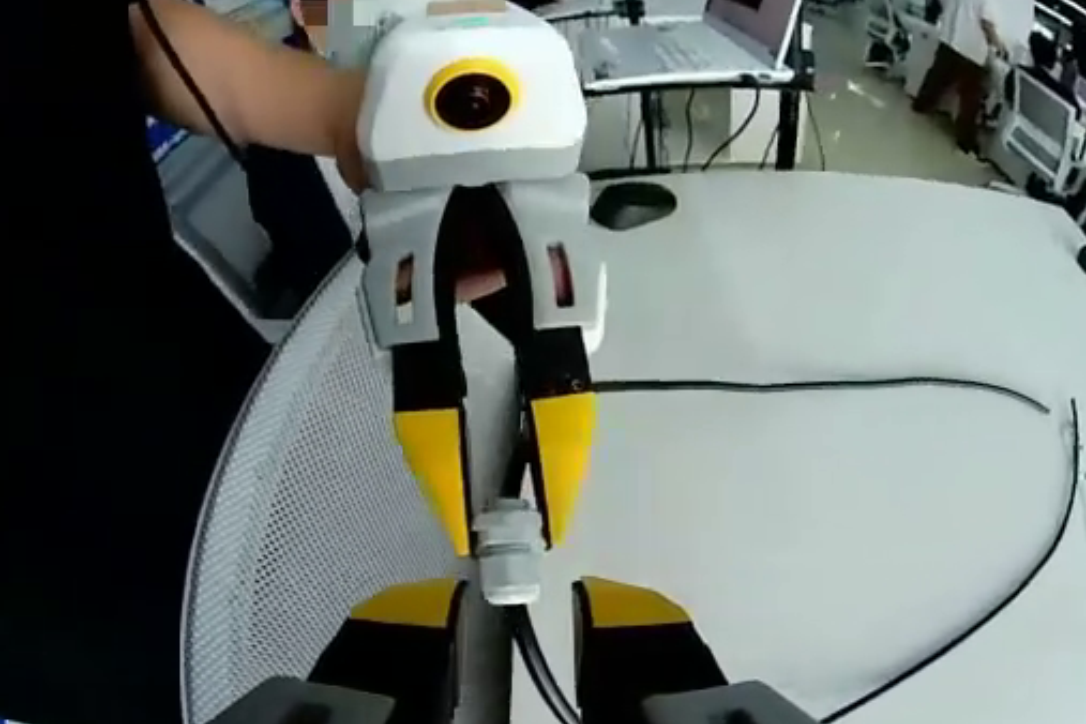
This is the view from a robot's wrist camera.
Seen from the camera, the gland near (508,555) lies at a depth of 0.12 m.
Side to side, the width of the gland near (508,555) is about 0.02 m.
